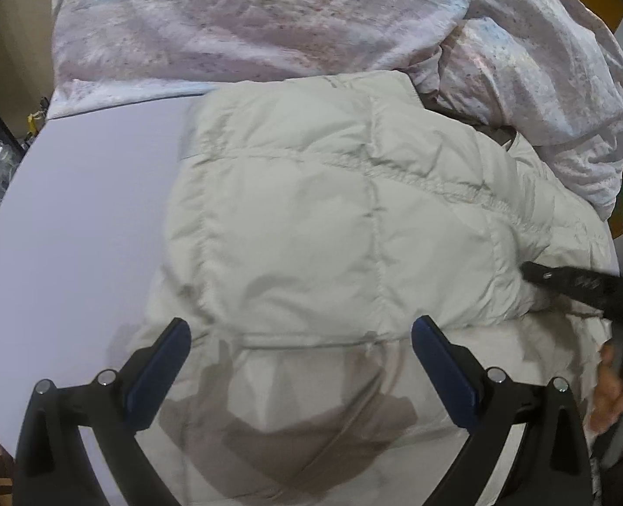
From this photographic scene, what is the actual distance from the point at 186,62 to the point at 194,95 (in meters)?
0.045

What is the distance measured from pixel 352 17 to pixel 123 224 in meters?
0.299

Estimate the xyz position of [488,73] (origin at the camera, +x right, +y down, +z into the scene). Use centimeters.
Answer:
(22.9, -22.5, 22.7)

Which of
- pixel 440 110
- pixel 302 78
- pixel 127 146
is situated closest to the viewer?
pixel 127 146

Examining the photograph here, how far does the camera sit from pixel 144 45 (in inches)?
7.91

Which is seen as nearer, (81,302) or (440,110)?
(81,302)

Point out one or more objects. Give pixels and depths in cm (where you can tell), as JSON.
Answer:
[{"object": "crumpled pink-and-lilac patterned quilt", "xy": [261, 18], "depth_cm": 19.8}, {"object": "pale cream quilted puffer jacket", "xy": [326, 223]}, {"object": "white table", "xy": [86, 202], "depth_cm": 16.9}]

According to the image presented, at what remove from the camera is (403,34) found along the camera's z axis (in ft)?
0.715

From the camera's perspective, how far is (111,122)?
0.238 m

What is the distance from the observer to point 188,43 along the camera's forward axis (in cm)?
21.2

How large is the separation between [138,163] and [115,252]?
89 millimetres

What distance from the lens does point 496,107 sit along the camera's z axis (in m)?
0.259

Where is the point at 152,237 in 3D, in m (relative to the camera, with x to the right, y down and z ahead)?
(-0.111, -0.010, 0.165)

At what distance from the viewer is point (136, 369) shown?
0.066m

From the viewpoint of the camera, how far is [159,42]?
20.3 cm

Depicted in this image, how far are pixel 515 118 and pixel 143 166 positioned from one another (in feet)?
1.543

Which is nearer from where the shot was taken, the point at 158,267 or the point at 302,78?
the point at 158,267

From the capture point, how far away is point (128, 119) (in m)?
0.241
